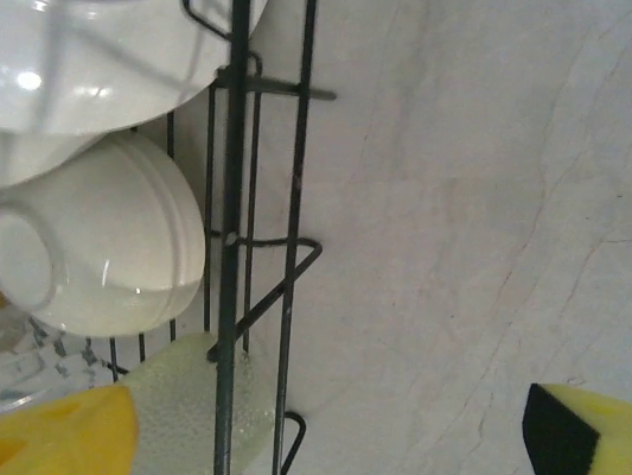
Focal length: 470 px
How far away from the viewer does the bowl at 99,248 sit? 0.21 metres
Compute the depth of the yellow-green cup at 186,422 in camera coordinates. 0.21 metres
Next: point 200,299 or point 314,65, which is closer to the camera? Point 314,65
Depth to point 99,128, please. 0.18 metres
